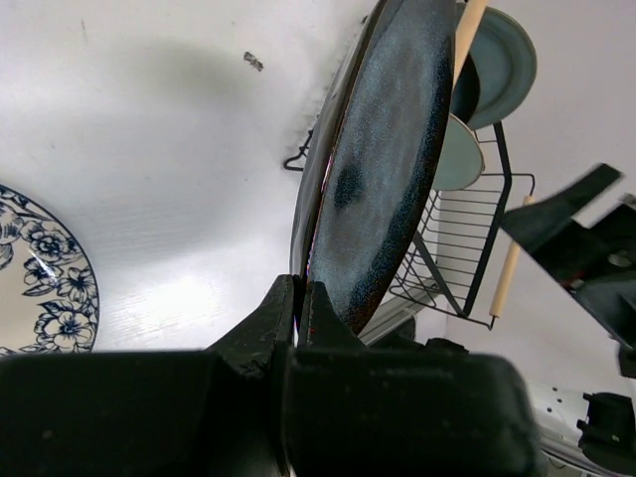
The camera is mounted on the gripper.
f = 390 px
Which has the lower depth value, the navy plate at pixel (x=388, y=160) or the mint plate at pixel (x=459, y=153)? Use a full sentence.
Depth-wise, of the navy plate at pixel (x=388, y=160) and the mint plate at pixel (x=459, y=153), the nearer is the navy plate.
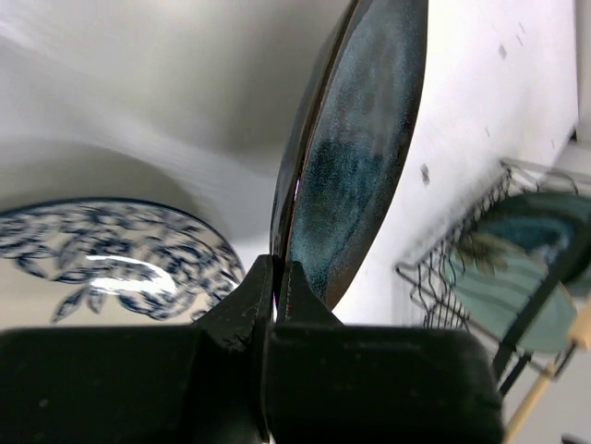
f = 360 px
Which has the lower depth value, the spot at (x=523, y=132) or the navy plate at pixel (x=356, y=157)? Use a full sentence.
Depth-wise, of the spot at (x=523, y=132) and the navy plate at pixel (x=356, y=157), the nearer is the navy plate at pixel (x=356, y=157).
